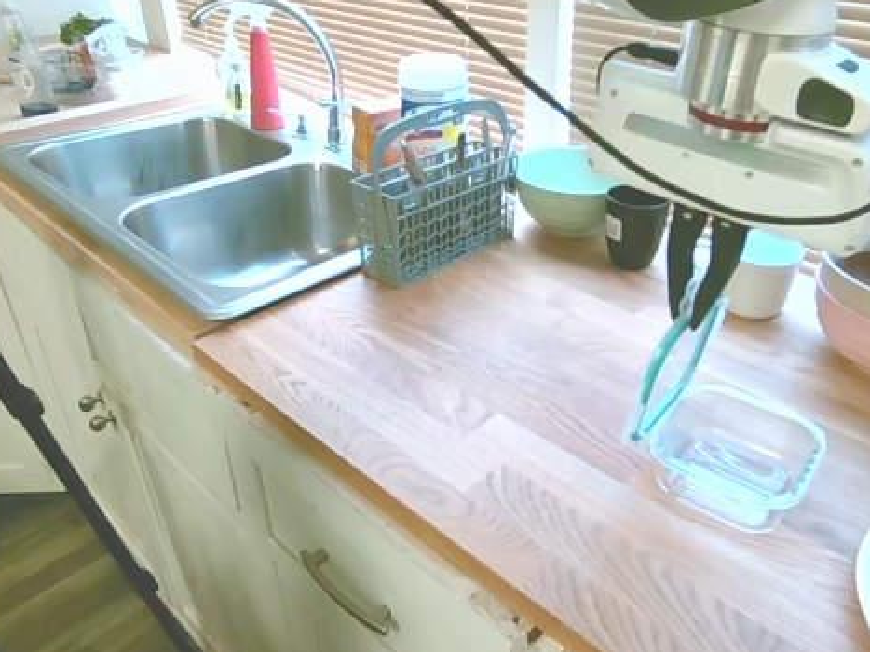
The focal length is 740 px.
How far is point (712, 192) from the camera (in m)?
0.487
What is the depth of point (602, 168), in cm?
53.6
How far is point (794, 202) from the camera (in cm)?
45.4
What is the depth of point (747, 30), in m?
0.409
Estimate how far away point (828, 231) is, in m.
0.448
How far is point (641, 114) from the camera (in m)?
0.502
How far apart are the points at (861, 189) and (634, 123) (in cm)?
15.3
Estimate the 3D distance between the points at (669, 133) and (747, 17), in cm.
10.1
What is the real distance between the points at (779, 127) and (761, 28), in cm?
5.8
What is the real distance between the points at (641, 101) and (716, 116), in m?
0.060
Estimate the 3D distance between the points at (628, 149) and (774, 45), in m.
0.128
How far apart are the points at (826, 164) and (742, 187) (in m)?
0.052
